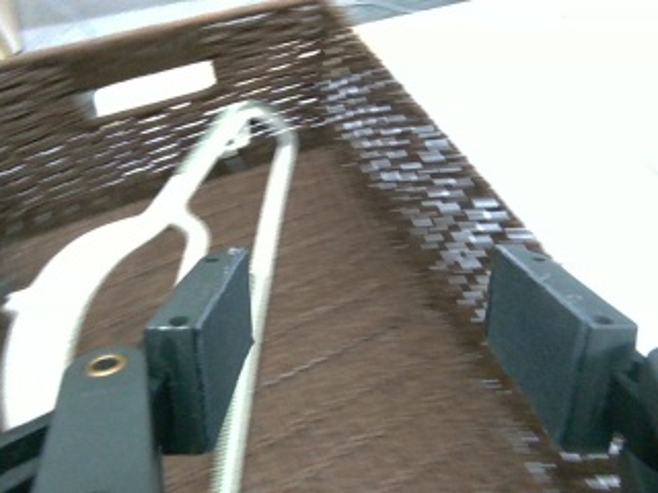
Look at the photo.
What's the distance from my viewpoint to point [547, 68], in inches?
The depth is 17.4 in.

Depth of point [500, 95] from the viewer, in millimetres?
It's 420 mm away.

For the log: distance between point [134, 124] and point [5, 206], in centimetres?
Just about 9.9 cm.

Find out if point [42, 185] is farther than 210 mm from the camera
yes

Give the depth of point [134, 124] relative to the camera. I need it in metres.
Somewhere near 0.298 m.

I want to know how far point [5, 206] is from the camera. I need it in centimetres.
It's 29.2 cm away.

